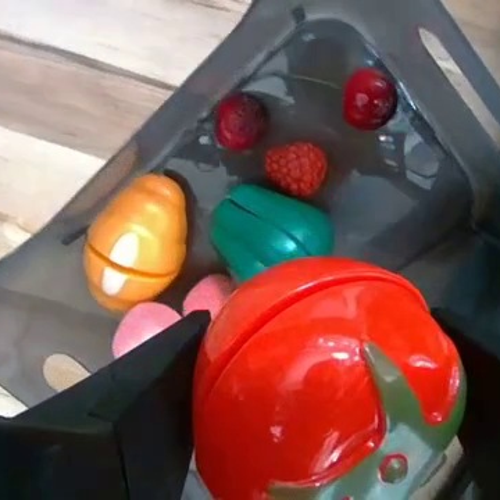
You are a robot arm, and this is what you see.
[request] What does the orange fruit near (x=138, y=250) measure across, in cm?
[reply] 4.4
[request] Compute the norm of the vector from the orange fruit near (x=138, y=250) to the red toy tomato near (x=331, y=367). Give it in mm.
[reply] 144
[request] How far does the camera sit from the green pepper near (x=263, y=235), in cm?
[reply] 18.1
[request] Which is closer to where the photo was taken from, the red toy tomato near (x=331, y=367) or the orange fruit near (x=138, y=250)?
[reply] red toy tomato
